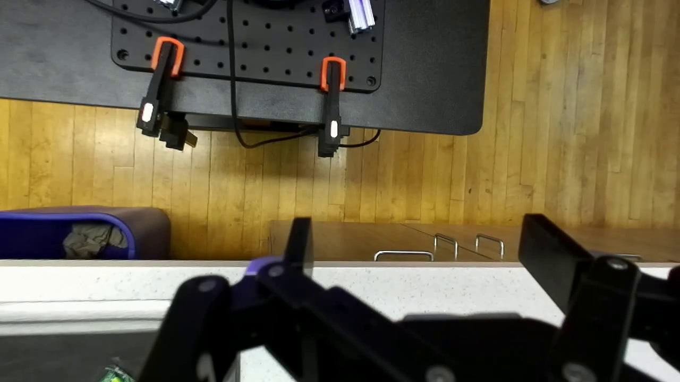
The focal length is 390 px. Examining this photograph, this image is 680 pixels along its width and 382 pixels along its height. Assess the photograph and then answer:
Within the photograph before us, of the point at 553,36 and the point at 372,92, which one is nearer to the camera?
the point at 372,92

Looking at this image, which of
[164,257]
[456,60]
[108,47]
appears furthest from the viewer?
[164,257]

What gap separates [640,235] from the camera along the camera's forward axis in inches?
55.93

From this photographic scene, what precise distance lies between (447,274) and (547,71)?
1.35m

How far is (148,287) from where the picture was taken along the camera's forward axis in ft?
1.53

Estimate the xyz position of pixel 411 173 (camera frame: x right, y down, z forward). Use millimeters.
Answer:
(258, -51, 1462)

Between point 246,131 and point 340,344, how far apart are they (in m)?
1.21

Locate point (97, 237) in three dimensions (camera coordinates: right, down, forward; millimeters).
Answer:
(-737, 154, 1162)

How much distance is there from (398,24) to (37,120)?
1.24 metres

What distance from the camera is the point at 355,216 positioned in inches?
56.09

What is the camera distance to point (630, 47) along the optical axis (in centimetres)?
162.7

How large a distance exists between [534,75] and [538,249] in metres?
1.63

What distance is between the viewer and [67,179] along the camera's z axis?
4.027 ft

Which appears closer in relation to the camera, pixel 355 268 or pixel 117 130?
pixel 355 268

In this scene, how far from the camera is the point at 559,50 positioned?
1.56 m

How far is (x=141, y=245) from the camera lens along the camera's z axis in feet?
2.91

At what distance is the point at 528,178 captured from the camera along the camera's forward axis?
61.34 inches

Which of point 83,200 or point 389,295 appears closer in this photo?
point 389,295

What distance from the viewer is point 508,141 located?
5.033ft

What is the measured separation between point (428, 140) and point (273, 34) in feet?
3.56

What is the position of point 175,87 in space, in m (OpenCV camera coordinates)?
(-0.195, -0.115, 0.449)

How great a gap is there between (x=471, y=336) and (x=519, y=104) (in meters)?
1.64

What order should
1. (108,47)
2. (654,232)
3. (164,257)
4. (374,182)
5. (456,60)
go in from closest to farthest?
1. (108,47)
2. (456,60)
3. (164,257)
4. (374,182)
5. (654,232)
